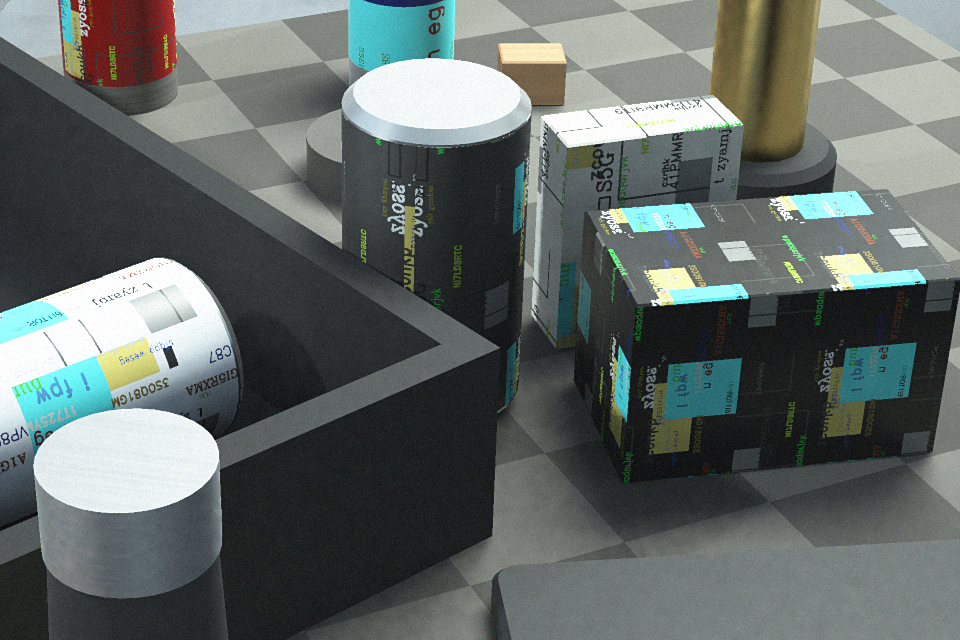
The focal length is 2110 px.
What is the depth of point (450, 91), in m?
0.731
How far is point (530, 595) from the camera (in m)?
0.668
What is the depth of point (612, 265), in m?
0.730
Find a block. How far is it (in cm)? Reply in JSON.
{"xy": [535, 70], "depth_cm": 99.9}
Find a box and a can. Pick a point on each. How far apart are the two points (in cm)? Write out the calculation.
Box: pixel (761, 333), depth ≈ 72.1 cm
Can: pixel (443, 192), depth ≈ 71.2 cm
Offset across the image ≈ 11.9 cm
Depth offset = 72.1 − 71.2 = 0.9 cm
Distance = √(offset across the image² + depth offset²) = √(11.9² + 0.9²) = 11.9 cm
